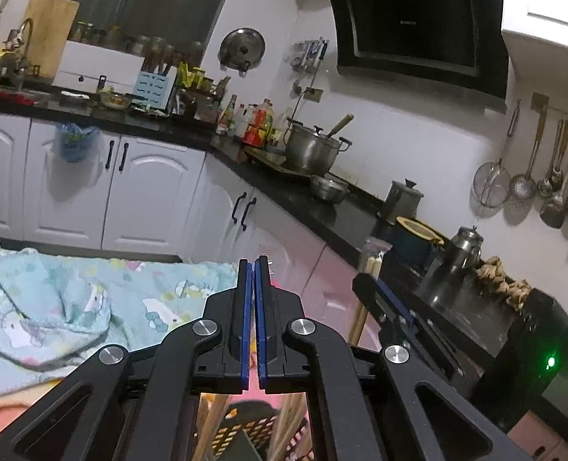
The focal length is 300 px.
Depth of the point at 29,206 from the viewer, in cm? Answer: From where the picture was taken, the point at 29,206 is about 94cm away.
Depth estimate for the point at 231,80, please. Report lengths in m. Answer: From the viewpoint of this photo, the point at 231,80 is 1.70m away.
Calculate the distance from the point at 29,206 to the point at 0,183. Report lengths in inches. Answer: From the point at 29,206 to the point at 0,183 it is 7in.
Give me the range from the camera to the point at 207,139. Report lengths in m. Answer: From the viewpoint of this photo, the point at 207,139 is 1.37m away.
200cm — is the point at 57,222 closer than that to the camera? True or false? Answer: True.
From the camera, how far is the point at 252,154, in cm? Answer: Measured from the camera, the point at 252,154 is 114cm away.
